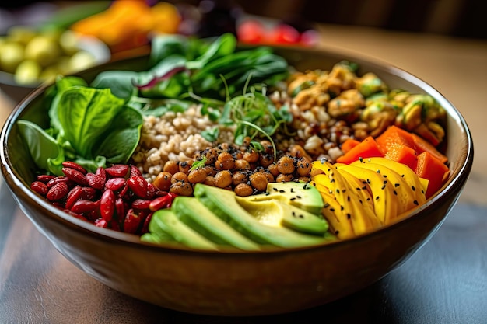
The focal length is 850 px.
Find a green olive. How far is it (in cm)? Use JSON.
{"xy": [43, 50], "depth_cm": 69.7}
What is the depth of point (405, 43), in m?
0.771
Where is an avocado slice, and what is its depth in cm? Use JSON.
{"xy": [248, 221], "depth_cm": 40.3}
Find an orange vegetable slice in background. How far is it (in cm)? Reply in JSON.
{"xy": [362, 151], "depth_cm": 48.9}
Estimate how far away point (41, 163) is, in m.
0.488
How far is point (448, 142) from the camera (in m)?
0.506
